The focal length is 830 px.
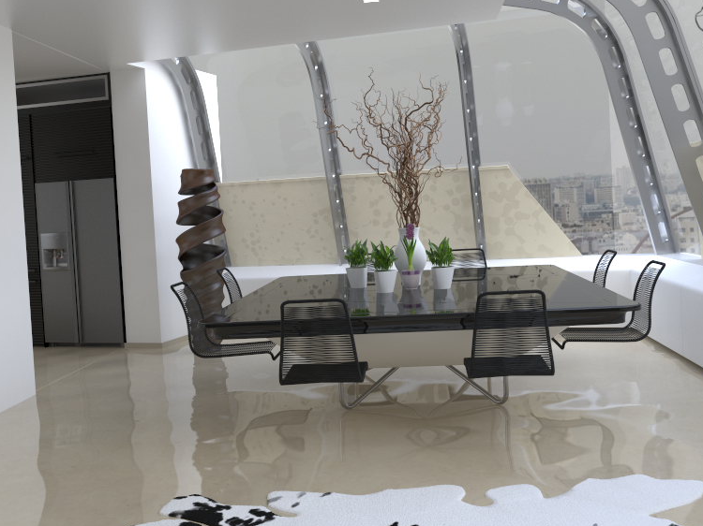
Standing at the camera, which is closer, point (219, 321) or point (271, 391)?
point (219, 321)

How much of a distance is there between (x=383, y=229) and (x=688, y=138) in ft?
11.3

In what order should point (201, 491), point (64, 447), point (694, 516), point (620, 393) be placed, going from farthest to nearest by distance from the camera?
1. point (620, 393)
2. point (64, 447)
3. point (201, 491)
4. point (694, 516)

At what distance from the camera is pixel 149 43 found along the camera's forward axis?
7.28 metres

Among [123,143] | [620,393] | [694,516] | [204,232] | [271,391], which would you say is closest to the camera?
[694,516]

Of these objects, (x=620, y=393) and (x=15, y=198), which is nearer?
(x=620, y=393)

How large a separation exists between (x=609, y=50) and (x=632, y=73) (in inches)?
12.7

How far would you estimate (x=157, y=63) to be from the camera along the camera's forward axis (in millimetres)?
8729

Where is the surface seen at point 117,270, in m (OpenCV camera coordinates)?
(-2.46, 0.07, 8.76)

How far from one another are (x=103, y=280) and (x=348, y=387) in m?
3.69

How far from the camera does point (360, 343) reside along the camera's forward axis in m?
5.10

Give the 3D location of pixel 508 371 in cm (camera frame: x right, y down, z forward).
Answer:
(84, 58, 449)

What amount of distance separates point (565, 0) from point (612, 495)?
200 inches

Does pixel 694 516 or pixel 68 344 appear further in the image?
pixel 68 344

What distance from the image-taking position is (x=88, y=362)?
8.05 meters

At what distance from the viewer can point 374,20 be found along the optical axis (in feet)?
22.3

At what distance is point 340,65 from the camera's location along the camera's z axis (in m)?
8.73

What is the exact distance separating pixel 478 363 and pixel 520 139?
438cm

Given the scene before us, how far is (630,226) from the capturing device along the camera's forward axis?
8.50 metres

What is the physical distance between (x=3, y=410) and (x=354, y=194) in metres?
4.38

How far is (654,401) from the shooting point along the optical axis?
5.43 metres

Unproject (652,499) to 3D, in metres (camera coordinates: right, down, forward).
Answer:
(1.33, 1.05, 3.71)

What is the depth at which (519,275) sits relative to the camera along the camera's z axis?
656 cm
